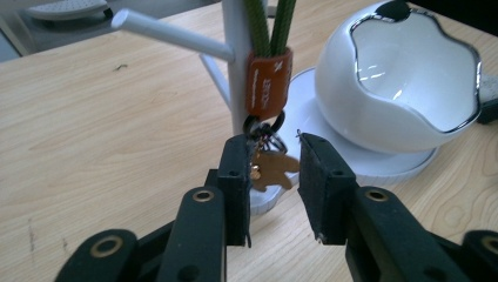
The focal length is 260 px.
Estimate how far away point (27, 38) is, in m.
1.251
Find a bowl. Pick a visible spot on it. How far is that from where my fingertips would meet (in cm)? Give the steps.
Where the fingertips would meet: pixel (272, 155), depth ≈ 11.2 cm
Bowl: pixel (398, 72), depth ≈ 26.0 cm
Ahead = object depth - fingertip depth = 26.0 - 11.2 = 14.8 cm
Right of the fingertips ≈ 14.5 cm
Down from the fingertips ≈ -7.7 cm
Distance = √(ahead² + right² + down²) = √(14.8² + 14.5² + (-7.7)²) = 22.1 cm
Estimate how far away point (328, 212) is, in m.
0.080
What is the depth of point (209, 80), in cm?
32.1
